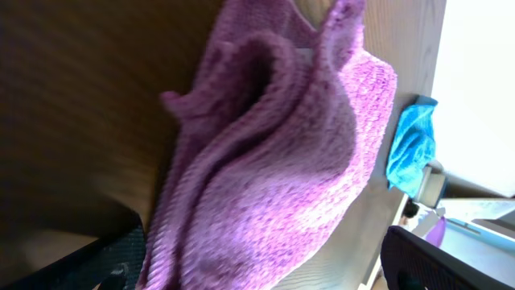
jaws-to-purple cloth at (283,111) translation: right by 1cm, up by 5cm, back by 1cm
